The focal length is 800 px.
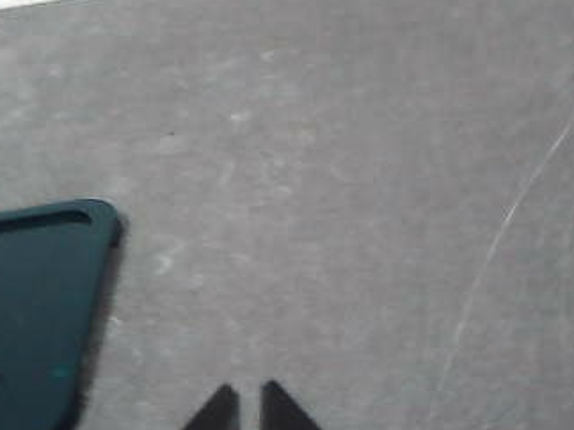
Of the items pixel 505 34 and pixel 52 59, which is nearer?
pixel 505 34

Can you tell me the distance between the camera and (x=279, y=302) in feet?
1.039

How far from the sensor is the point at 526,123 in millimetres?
404

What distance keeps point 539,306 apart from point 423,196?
3.36 inches

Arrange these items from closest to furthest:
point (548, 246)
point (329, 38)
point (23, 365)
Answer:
point (23, 365) → point (548, 246) → point (329, 38)

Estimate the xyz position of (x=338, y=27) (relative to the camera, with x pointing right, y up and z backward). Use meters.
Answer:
(0.035, 0.127, -0.545)

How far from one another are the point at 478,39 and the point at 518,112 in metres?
0.096

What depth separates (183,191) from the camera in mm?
399

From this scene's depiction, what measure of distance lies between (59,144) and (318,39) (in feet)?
0.608

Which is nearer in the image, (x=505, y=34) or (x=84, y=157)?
(x=84, y=157)

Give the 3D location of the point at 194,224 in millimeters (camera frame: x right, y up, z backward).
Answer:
(-43, -5, -371)

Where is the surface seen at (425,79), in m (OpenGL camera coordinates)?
(0.079, 0.078, -0.462)

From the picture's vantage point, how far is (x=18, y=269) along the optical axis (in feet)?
1.168

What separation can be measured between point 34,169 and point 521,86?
269 millimetres

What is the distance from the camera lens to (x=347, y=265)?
0.330 meters

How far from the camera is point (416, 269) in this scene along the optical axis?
0.323m

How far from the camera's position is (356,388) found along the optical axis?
27.4 centimetres

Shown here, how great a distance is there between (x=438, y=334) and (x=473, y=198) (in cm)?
8.8

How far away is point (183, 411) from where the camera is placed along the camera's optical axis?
10.88 inches

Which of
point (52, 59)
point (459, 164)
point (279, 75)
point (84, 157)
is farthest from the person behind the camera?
point (52, 59)

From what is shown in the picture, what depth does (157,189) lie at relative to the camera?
403 millimetres

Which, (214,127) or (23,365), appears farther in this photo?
(214,127)

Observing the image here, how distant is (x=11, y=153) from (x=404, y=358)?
0.926 feet
